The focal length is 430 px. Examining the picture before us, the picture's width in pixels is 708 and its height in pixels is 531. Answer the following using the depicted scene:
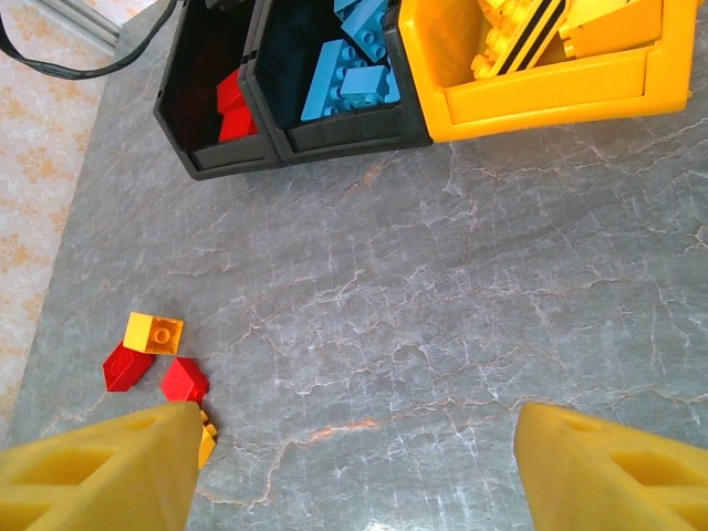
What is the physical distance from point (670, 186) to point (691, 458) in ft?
0.582

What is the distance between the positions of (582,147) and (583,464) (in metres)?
0.205

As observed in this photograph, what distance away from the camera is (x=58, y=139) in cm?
69.2

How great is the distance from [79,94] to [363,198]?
668 millimetres

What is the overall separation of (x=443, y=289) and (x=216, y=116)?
0.276 meters

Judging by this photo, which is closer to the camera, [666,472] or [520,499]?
[666,472]

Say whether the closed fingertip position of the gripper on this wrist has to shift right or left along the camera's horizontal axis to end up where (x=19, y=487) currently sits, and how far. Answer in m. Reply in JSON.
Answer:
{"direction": "left", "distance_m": 0.047}

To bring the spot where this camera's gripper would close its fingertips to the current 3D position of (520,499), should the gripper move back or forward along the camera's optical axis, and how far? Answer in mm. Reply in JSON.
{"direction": "forward", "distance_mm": 113}

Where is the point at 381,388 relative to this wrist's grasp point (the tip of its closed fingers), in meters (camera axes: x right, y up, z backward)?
(0.013, -0.042, -0.171)

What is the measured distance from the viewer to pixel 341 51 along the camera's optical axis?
0.312 metres

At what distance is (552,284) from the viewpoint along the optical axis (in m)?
0.222

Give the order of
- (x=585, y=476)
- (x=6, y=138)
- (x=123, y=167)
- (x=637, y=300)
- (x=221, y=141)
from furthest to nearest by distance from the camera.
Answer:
1. (x=6, y=138)
2. (x=123, y=167)
3. (x=221, y=141)
4. (x=637, y=300)
5. (x=585, y=476)

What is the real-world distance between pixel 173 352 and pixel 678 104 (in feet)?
1.307

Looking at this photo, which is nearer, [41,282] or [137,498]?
[137,498]

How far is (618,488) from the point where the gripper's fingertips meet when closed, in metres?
0.049

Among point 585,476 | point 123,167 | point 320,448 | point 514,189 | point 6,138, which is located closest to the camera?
point 585,476

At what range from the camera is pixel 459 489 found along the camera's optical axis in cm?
22.3

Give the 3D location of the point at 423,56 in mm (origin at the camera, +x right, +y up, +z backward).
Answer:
(34, 106, -223)

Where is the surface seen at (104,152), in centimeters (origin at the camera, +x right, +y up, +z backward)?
(-36.0, 15.6, -60.8)

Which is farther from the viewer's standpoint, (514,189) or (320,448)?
(320,448)

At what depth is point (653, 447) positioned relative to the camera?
0.071m

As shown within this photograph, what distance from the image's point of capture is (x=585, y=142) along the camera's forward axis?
9.02 inches

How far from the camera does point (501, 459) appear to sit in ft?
0.706

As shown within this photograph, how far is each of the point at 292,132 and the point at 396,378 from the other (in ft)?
0.592

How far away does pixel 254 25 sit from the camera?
29.8 centimetres

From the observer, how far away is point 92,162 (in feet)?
2.051

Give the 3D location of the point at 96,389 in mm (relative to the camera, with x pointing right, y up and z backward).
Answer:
(-281, -138, -460)
